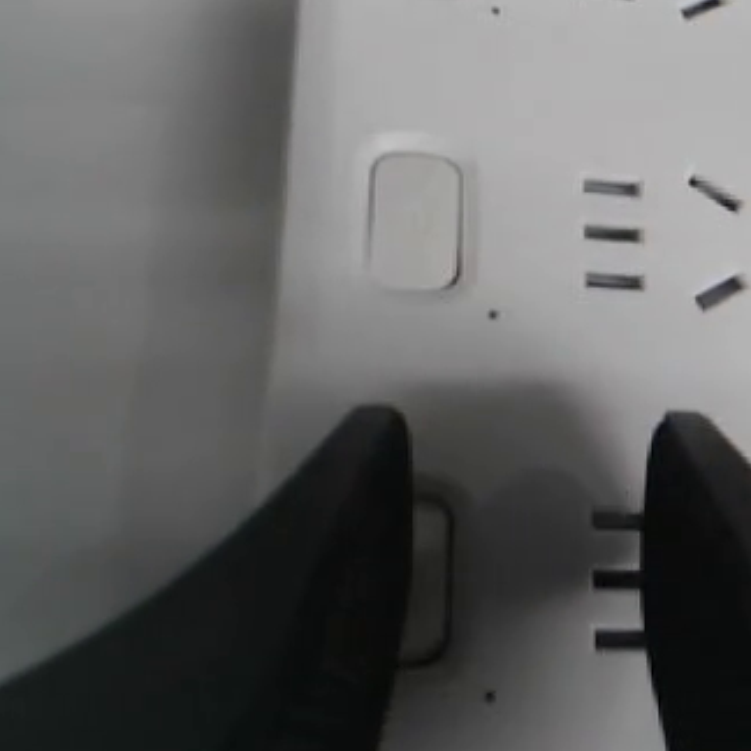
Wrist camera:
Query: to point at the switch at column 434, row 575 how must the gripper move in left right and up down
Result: 10 millimeters left, 7 millimeters down
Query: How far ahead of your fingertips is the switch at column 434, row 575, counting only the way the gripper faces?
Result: approximately 6 millimeters
